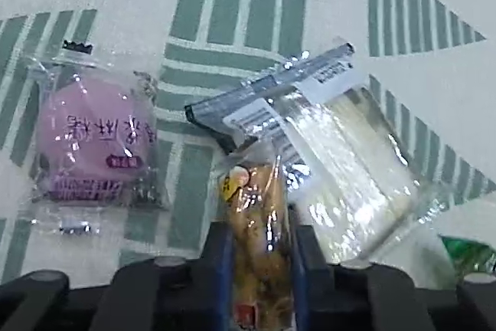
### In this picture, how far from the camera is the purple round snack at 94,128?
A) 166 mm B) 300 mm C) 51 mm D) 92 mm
A

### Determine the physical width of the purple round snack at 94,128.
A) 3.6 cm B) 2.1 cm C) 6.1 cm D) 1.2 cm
A

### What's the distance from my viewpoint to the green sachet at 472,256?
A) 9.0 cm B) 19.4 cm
B

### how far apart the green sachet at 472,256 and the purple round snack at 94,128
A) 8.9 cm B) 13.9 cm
B

